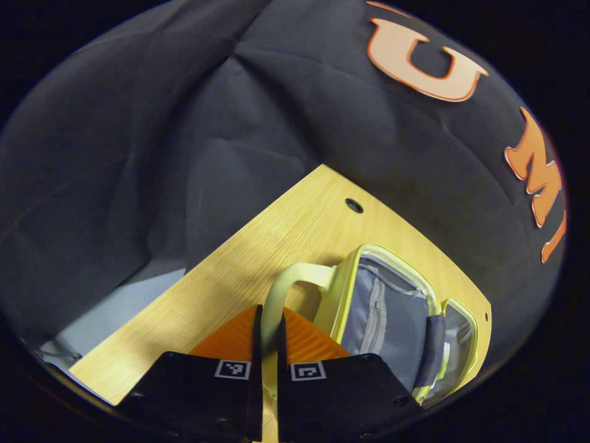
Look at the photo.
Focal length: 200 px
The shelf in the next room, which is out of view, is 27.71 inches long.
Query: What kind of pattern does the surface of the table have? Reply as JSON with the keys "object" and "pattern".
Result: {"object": "table", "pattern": "wood grain"}
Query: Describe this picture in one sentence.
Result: A gripper with orange fingers reaches toward the pale green handle of an open case or bag with a dark lining, on a light wooden table in front of a dark cloth with orange letters on it.
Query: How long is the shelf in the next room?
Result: 27.71 inches
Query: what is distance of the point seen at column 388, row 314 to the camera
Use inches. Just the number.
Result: 9.4
